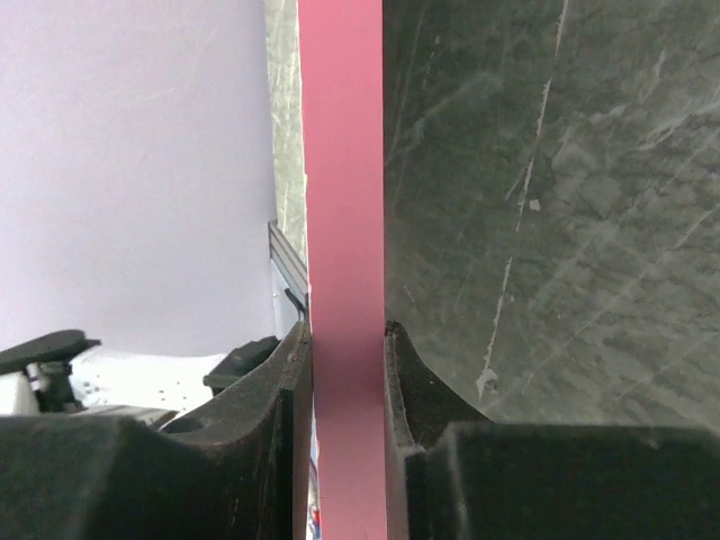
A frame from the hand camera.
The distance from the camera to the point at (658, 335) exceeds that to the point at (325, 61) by 4 in.
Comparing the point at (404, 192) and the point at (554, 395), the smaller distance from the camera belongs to the point at (554, 395).
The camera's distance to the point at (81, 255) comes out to 28 in.
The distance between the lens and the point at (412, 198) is 15 in.
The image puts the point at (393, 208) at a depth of 16 in.
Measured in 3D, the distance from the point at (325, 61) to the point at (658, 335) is 7 in.
